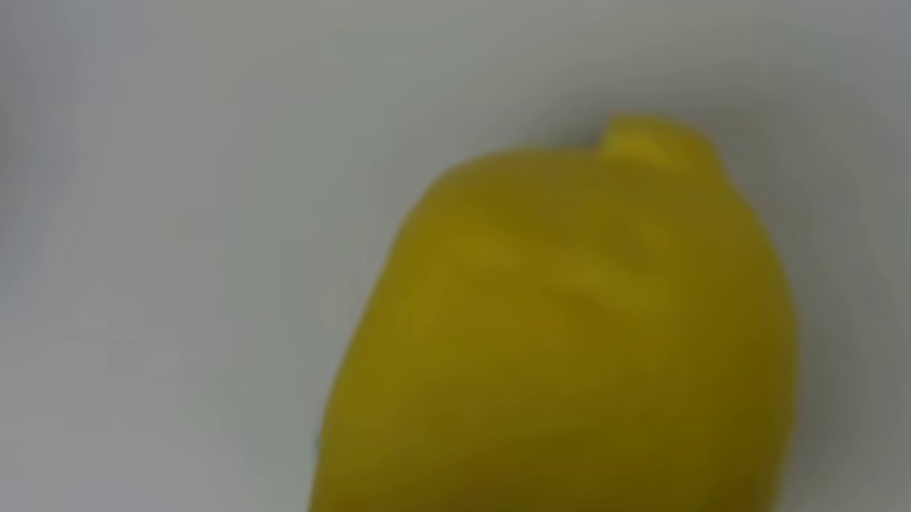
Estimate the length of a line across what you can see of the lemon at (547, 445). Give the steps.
True size ≈ 5.9 cm
Edges: (331, 396), (776, 497)
Apparent size = sqrt((776 - 331)^2 + (497 - 396)^2) = 456 px
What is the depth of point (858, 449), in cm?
16.3
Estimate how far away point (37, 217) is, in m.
0.175
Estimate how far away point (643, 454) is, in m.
0.115
